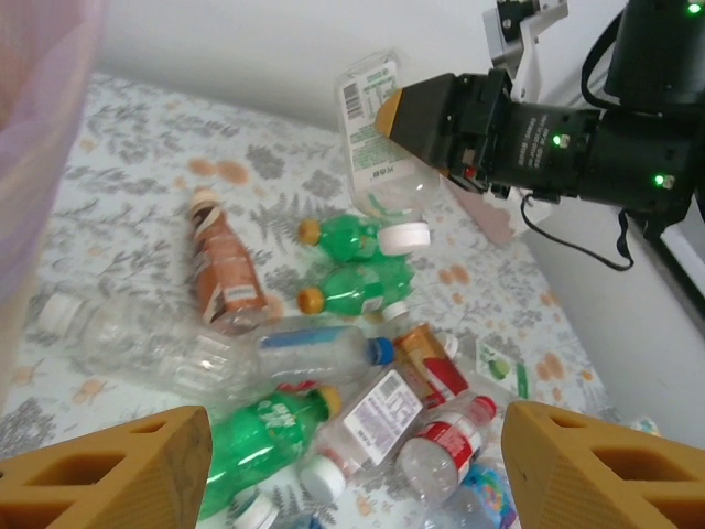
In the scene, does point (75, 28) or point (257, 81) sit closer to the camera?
point (75, 28)

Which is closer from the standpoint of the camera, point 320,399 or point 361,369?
point 320,399

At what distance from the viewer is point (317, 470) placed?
0.371m

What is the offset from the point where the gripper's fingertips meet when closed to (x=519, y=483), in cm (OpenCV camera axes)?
(3.2, 0.9, -0.8)

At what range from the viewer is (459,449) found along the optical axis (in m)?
0.425

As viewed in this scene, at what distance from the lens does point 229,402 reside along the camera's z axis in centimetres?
38.4

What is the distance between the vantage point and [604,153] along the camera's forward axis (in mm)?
252

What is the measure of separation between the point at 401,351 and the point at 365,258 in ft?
0.400

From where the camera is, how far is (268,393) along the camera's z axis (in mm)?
381

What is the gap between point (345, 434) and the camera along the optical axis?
400 millimetres

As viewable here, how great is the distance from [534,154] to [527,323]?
531mm

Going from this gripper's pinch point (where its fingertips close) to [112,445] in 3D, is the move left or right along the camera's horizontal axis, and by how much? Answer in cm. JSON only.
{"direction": "left", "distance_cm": 4.2}

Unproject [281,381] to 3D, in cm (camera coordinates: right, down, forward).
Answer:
(-6.0, 10.6, 39.1)

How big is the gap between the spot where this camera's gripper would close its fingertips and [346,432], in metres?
0.330

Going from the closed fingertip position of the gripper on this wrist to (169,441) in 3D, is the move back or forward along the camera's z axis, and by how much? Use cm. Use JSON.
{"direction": "back", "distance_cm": 1.8}

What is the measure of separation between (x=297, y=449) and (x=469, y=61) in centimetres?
70.4

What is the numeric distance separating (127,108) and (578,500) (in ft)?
1.929

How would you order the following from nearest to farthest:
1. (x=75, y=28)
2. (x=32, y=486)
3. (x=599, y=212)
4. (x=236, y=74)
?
(x=32, y=486) < (x=75, y=28) < (x=236, y=74) < (x=599, y=212)

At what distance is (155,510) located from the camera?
0.071 meters

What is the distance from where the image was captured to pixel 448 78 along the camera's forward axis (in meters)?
0.280

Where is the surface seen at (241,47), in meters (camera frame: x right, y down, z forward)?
(-0.149, -0.305, 0.606)

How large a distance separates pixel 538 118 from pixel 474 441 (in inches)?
12.80

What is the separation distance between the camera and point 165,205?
0.476 m

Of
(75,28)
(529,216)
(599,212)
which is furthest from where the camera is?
(599,212)

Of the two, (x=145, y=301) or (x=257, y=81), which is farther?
(x=257, y=81)

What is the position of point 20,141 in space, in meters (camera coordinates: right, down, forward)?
(-0.074, -0.028, 0.097)

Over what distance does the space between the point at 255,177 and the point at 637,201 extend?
1.446ft
